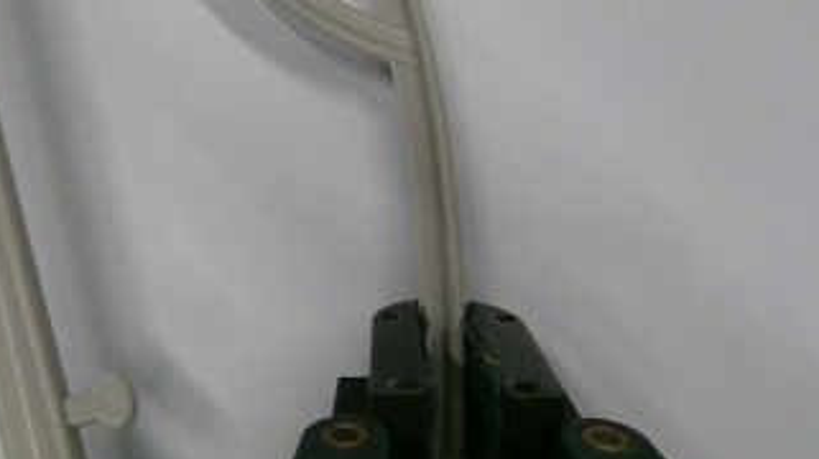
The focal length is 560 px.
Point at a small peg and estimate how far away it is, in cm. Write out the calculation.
Pixel: (103, 404)
Opposite edges: (65, 400), (136, 400)
Size in the image = 136 - 65 = 71 px
Actual size ≈ 1.1 cm
Depth = focal length · actual size / size in the image = 560 · 1.1 / 71 = 8.7 cm
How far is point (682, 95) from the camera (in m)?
0.150
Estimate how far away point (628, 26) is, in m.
0.153
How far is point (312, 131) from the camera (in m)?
0.138
